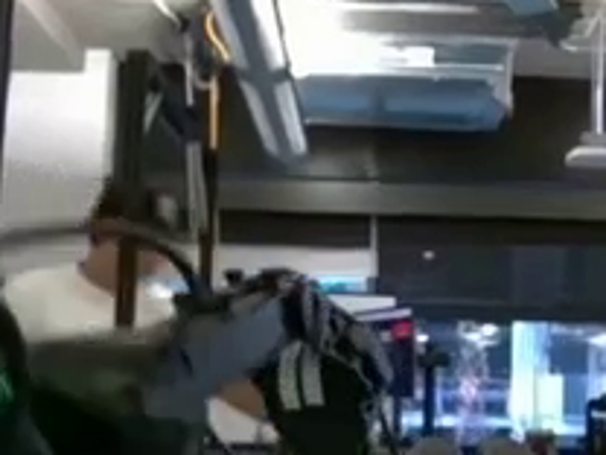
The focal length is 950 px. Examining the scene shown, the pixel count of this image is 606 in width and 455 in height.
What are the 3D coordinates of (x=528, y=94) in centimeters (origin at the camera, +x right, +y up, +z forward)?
(124.6, 72.1, 519.1)

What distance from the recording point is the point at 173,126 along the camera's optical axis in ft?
12.68

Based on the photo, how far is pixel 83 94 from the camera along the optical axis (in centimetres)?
499.8

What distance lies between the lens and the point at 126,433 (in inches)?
14.90

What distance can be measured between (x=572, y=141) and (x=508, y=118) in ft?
1.22

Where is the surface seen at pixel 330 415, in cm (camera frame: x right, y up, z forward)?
(2.0, -12.7, 63.2)

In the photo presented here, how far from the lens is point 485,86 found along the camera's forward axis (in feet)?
15.88

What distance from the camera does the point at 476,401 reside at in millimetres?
4895

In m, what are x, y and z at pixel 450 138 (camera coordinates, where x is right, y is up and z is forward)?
(0.814, 0.478, 5.196)

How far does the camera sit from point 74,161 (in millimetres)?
4914

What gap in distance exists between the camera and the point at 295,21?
4589 millimetres

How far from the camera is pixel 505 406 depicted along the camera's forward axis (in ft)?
15.96

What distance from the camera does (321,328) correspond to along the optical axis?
0.59 m
